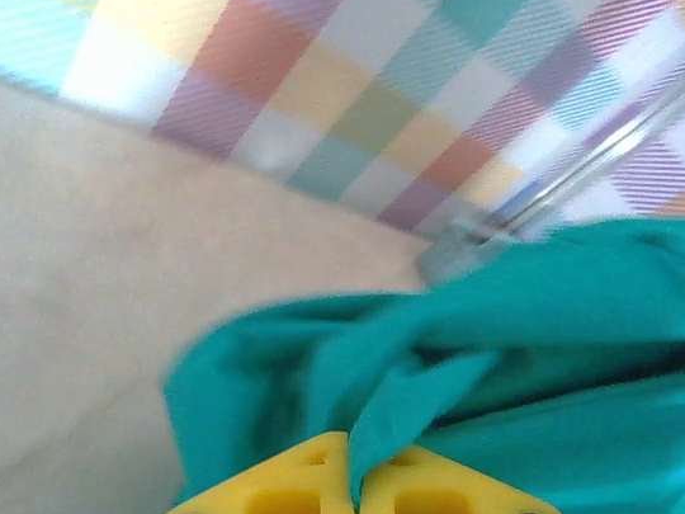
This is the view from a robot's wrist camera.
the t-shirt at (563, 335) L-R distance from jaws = 4.0 cm right
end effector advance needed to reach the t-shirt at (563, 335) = 1.2 cm
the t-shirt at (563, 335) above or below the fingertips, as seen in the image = above
